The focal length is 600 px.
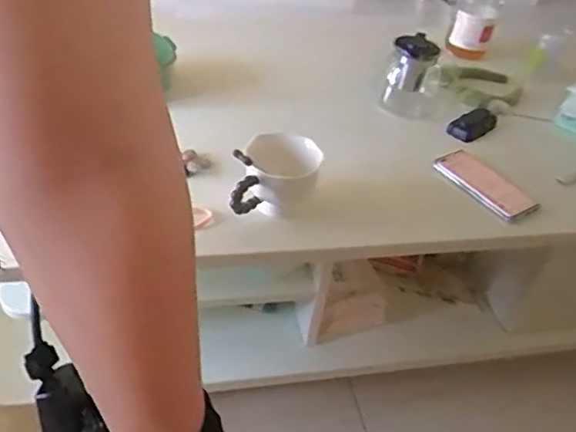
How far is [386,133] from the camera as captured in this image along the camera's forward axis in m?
1.09

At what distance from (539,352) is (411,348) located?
27.3 cm

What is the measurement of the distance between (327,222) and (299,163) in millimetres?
88

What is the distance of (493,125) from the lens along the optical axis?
1063 millimetres

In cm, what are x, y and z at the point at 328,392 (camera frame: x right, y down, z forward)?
(7.1, 31.0, 106.4)

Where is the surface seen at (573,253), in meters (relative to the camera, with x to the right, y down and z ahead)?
(0.479, 0.063, 1.015)

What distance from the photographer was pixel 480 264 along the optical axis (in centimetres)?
111.7

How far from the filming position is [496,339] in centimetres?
111.7

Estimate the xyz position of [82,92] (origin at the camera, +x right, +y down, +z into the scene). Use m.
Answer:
(-0.066, -0.040, 0.195)

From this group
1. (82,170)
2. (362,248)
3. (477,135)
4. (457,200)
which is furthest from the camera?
(477,135)

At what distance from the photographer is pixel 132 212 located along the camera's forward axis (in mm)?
229

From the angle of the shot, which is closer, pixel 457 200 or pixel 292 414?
pixel 457 200

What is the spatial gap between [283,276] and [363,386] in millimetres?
449

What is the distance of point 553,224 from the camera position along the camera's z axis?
35.61 inches

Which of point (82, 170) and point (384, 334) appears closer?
point (82, 170)

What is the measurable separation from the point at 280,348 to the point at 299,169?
37.1 centimetres

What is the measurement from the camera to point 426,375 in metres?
1.18

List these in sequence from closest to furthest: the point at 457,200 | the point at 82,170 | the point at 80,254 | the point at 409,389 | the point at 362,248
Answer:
the point at 82,170, the point at 80,254, the point at 362,248, the point at 457,200, the point at 409,389

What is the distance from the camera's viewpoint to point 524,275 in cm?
108.6

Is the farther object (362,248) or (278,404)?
(278,404)

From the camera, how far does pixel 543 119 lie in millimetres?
1147

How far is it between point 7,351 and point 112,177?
2.479ft

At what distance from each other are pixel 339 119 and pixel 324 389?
20.17 inches
